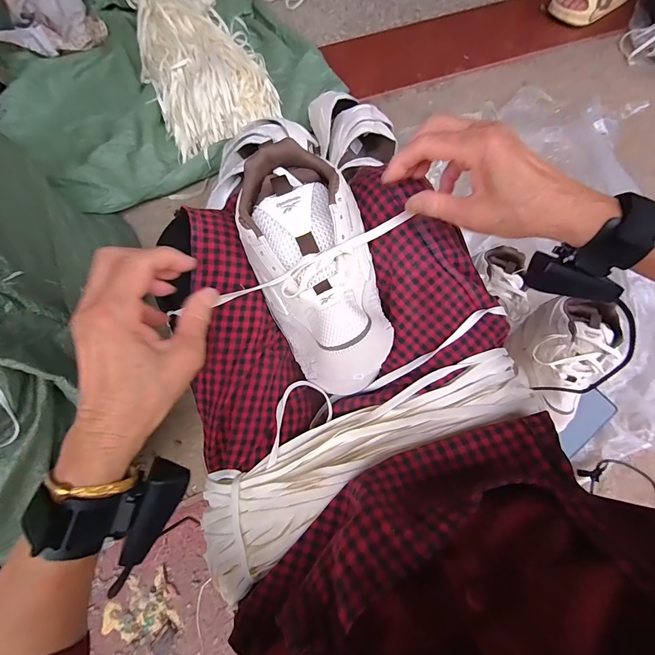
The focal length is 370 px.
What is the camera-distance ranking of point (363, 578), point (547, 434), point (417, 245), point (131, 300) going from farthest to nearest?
point (417, 245) → point (547, 434) → point (131, 300) → point (363, 578)

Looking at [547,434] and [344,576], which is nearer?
[344,576]

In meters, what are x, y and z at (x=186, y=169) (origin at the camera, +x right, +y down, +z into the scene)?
(-0.306, -0.343, 0.801)

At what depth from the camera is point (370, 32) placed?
0.959 metres

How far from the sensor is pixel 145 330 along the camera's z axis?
25.0cm

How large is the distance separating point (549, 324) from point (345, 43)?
0.865 meters

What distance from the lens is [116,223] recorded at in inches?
29.30

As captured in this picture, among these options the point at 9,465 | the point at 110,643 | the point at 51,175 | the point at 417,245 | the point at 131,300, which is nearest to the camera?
the point at 131,300

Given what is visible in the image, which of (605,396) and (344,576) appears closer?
(344,576)

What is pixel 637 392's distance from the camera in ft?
2.318

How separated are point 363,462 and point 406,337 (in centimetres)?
12.4

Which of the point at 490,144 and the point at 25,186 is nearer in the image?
the point at 490,144

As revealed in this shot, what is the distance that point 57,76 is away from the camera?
35.59 inches

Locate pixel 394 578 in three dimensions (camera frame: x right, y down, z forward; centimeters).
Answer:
(3.9, 14.6, 21.3)

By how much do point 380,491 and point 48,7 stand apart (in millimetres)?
1332

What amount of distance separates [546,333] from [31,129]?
116.0 cm

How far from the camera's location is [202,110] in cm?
80.7

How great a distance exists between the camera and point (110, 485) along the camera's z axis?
0.236m

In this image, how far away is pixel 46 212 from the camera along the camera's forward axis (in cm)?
62.6

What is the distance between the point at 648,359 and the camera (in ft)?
2.262

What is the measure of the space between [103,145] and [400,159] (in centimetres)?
79.0

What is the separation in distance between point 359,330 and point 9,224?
0.558 meters

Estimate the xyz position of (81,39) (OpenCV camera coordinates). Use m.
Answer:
(-0.627, -0.732, 0.940)
